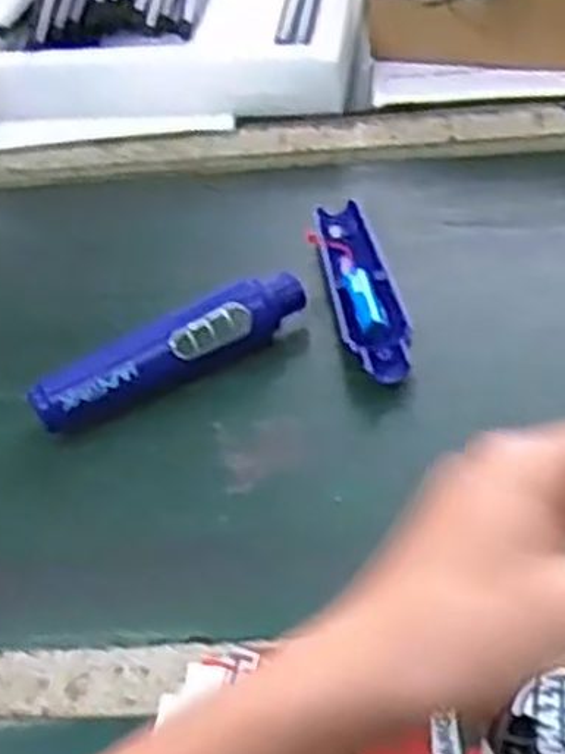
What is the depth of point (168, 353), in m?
0.617
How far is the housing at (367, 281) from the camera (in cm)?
66.3
